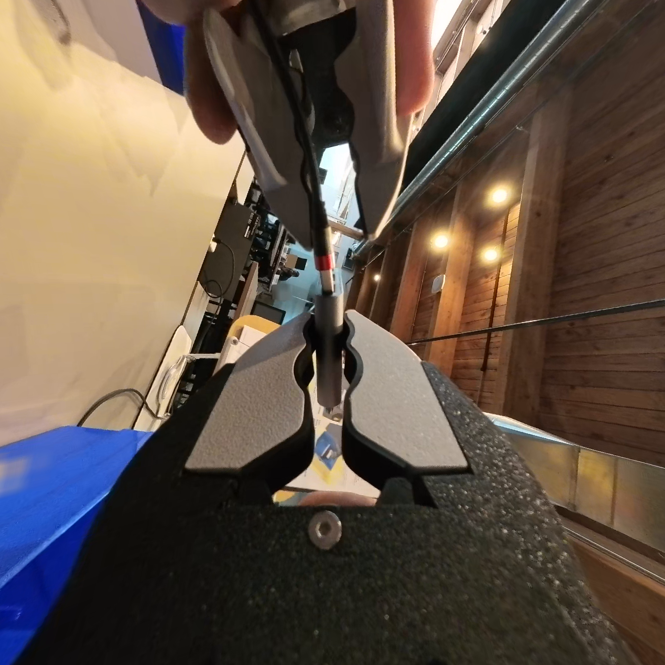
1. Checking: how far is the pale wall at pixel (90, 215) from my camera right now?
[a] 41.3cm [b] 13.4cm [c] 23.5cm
c
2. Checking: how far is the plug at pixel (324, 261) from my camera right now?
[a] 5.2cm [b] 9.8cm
b
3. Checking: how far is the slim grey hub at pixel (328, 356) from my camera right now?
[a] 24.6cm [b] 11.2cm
b
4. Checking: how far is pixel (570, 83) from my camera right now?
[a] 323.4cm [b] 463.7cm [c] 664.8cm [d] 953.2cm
a
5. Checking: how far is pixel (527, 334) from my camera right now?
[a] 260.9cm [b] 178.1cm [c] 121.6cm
a
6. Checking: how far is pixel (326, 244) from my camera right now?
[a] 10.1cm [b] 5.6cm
a
